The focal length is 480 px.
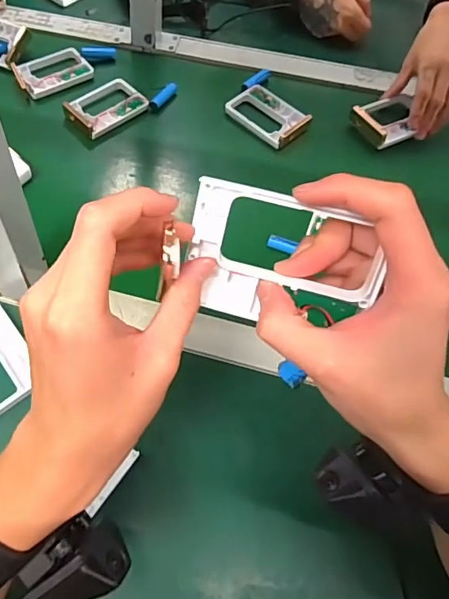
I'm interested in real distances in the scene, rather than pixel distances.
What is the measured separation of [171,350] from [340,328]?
76 millimetres

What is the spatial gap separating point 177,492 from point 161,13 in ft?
2.025

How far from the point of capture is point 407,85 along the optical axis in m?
0.660

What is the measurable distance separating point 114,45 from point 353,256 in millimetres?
597

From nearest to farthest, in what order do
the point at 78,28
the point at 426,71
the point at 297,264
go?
the point at 297,264
the point at 426,71
the point at 78,28

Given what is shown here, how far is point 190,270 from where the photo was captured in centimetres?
22.9

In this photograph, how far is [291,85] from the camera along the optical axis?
2.206ft

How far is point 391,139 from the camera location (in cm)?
62.2

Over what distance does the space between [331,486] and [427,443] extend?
0.066m

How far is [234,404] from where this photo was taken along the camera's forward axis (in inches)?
16.80

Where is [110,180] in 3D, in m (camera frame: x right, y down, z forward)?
(-0.143, -0.150, 0.567)

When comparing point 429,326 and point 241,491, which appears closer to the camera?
point 429,326

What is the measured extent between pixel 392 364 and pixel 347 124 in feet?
1.651

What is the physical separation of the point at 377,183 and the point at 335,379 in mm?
88

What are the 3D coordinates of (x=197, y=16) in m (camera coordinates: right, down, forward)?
(-0.043, -0.436, 0.688)

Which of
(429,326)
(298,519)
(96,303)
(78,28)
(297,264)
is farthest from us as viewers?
(78,28)

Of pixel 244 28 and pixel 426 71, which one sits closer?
pixel 426 71

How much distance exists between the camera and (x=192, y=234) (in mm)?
236

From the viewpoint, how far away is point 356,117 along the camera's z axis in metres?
0.628

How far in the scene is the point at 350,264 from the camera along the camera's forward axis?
257 mm

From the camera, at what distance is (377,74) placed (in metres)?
0.688

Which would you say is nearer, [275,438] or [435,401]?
[435,401]

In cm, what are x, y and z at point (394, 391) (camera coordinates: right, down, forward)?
(7.3, 3.9, 23.0)
